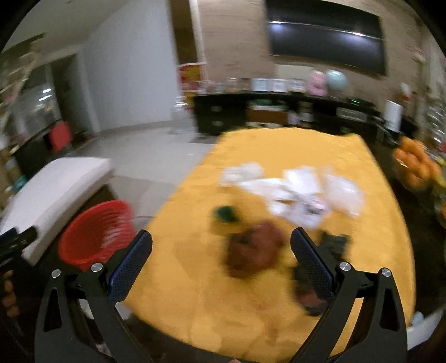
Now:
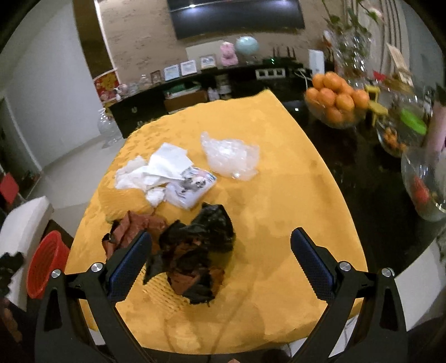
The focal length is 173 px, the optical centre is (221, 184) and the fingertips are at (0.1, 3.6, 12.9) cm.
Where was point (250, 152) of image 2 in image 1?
[360, 196]
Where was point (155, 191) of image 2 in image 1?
[278, 205]
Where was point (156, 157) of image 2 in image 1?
[294, 175]
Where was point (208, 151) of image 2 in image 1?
[331, 184]
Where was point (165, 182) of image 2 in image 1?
[292, 200]
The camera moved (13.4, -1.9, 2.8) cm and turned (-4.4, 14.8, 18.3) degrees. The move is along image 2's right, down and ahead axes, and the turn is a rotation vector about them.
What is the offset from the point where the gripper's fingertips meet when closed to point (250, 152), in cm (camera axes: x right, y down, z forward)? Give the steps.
In image 1: (360, 196)
Lens distortion: too large to triangulate
Estimated depth ≈ 26.4 cm
Right of the camera = (x - centre x) × depth / focal length = (250 - 221) × 26.4 / 173 = 4.4 cm
Down from the camera = (y - centre y) × depth / focal length = (152 - 184) × 26.4 / 173 = -4.9 cm
From the fingertips = (right, down, depth) - fingertips = (4.4, -4.9, 26.4) - (0.1, 3.6, 12.9) = (4.3, -8.5, 13.5) cm
Would closing now pinch that exact spot? no
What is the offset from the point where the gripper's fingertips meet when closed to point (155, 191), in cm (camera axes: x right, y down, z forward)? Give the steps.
In image 1: (278, 205)
Lens distortion: too large to triangulate
Estimated depth ≈ 26.7 cm
Right of the camera ≈ -10.9 cm
Down from the camera ≈ 1.2 cm
From the fingertips = (right, down, depth) - fingertips = (-10.9, 1.2, 26.7) - (0.1, 3.6, 12.9) = (-11.0, -2.4, 13.8) cm
Would closing now pinch that exact spot? no
